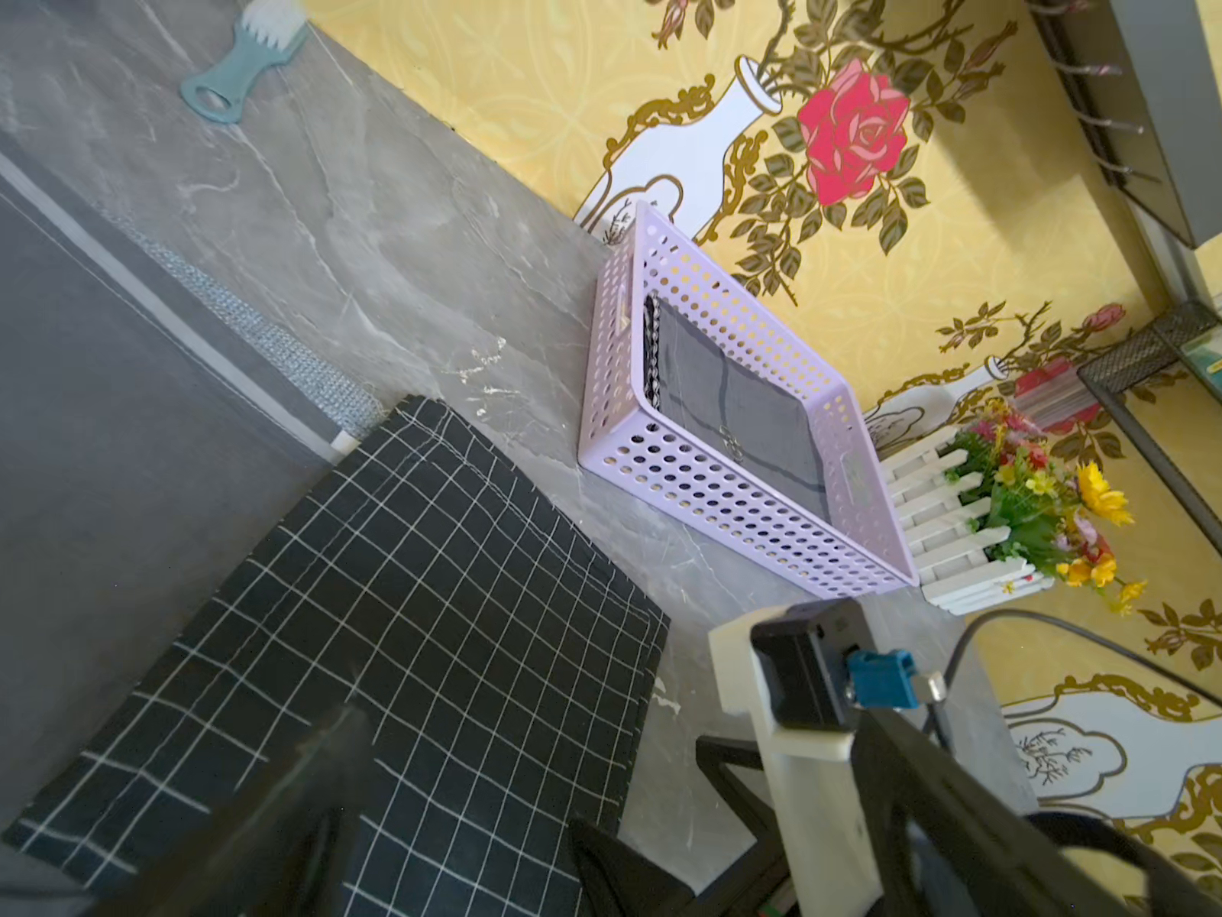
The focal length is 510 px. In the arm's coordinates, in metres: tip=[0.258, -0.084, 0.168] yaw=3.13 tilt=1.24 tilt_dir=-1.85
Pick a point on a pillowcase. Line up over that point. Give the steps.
Pillowcase: at (421, 594)
Spot straight below the gripper: (341, 813)
Gap right in the image: about 0.010 m
Gap up in the image: about 0.083 m
Image right, in the arm's axes = (cos(yaw), sin(yaw)) = (cos(3.13), sin(3.13)) = (-1.000, 0.012)
Image up, in the arm's axes = (-sin(yaw), cos(yaw)) = (-0.012, -1.000)
Move = gap right * image right + gap up * image up = 0.010 * (-1.000, 0.012) + 0.083 * (-0.012, -1.000) = (-0.011, -0.083) m
New position = tip + move = (0.258, -0.084) + (-0.011, -0.083) = (0.247, -0.167) m
Length of the move = sqrt((-0.011)^2 + (-0.083)^2) = 0.084 m
Lined up already (within 0.02 m)? 0.084 >= 0.02, so no
